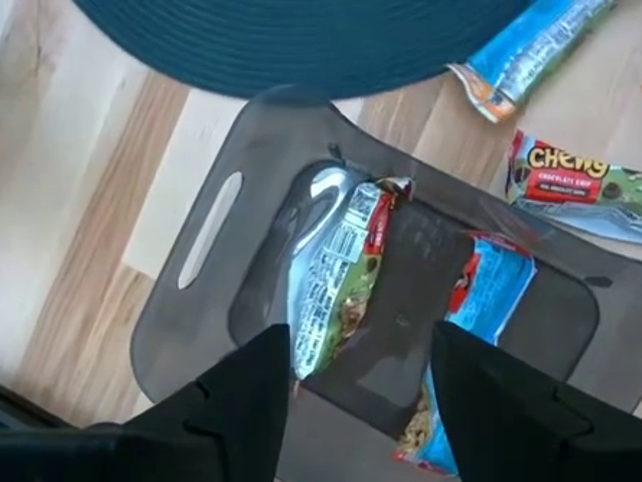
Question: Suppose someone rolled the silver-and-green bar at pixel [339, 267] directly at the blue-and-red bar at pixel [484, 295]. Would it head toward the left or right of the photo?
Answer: right

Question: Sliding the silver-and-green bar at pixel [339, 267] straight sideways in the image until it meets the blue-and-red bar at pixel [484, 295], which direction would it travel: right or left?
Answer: right

